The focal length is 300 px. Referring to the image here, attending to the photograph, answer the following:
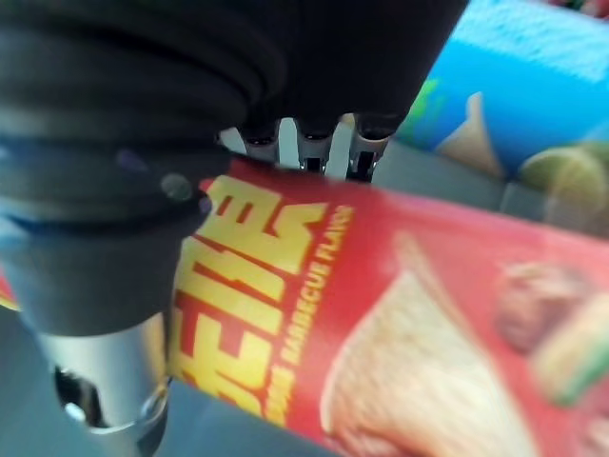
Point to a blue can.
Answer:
[532, 96]

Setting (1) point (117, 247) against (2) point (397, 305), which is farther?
(2) point (397, 305)

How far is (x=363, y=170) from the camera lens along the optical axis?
0.12 metres

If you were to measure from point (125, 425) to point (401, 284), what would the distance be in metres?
0.08

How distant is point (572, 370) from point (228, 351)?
0.08 metres

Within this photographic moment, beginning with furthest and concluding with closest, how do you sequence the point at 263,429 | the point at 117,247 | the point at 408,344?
the point at 263,429, the point at 408,344, the point at 117,247

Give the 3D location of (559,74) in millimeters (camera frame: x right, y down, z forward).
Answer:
(121, -76, 133)

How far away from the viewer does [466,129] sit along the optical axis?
0.16 m

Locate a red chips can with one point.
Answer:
[382,285]

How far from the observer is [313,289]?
85 millimetres

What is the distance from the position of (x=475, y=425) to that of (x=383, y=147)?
0.09 meters

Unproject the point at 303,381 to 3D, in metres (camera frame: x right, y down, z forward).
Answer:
(0.004, 0.039, 0.084)

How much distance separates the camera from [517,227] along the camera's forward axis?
0.288 feet

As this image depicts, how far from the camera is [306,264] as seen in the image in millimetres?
87

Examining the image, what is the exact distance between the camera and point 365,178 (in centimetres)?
13.0

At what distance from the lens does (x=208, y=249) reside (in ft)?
0.28

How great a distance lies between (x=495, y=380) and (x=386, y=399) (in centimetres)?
2.6

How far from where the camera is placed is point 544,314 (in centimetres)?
7.5

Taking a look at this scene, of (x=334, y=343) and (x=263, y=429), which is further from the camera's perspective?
(x=263, y=429)
